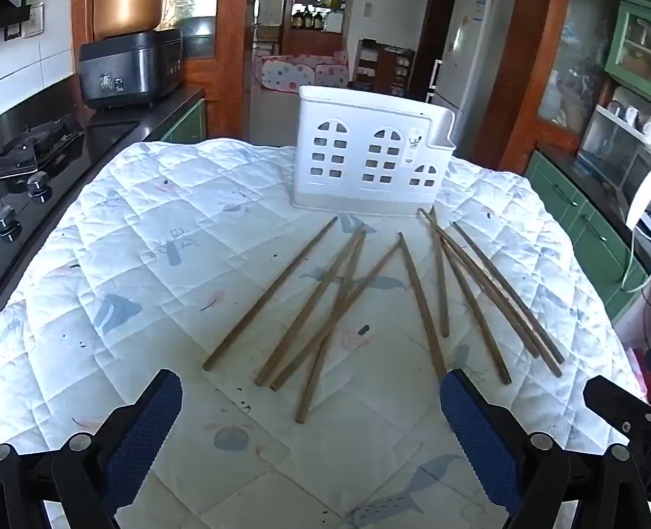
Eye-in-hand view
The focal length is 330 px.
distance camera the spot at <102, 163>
0.494 meters.
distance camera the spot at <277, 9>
3.699 meters.
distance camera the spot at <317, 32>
3.785 meters.
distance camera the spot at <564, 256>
0.426 meters.
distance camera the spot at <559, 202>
1.031 meters.
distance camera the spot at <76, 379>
0.198 meters.
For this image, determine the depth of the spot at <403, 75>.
3.765 meters.
